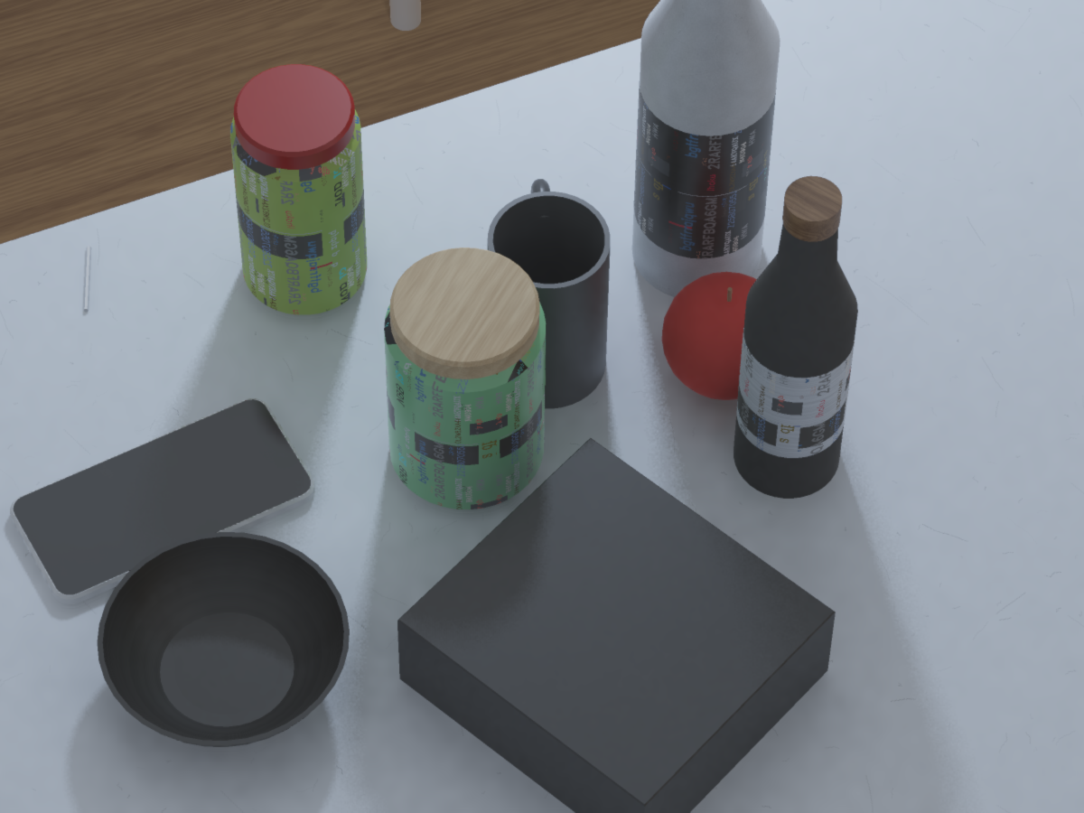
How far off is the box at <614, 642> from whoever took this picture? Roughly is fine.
2.0 m.
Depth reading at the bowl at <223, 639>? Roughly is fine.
2.1 m.
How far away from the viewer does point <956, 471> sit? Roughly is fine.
2.2 m.
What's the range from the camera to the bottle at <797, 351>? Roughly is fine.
2.0 m.
